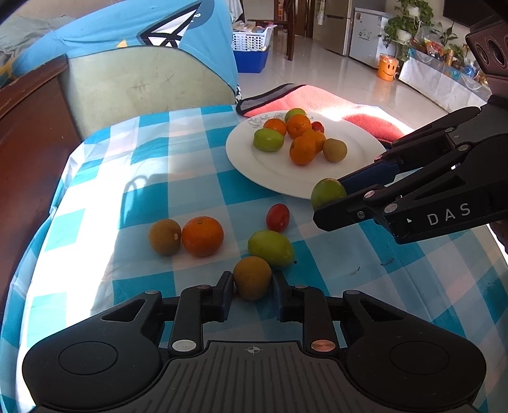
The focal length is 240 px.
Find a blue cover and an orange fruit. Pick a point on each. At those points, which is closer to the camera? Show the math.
Blue cover: at (198, 28), depth ~ 28.1 cm
Orange fruit: at (203, 233), depth ~ 17.8 cm
Comparison: 17.8 < 28.1
Closer: orange fruit
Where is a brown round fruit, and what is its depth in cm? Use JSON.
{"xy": [164, 234], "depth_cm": 18.0}
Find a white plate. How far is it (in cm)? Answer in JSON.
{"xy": [274, 171], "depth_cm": 25.1}
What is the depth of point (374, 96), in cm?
141.7
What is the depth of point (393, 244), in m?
0.195
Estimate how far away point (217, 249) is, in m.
0.186
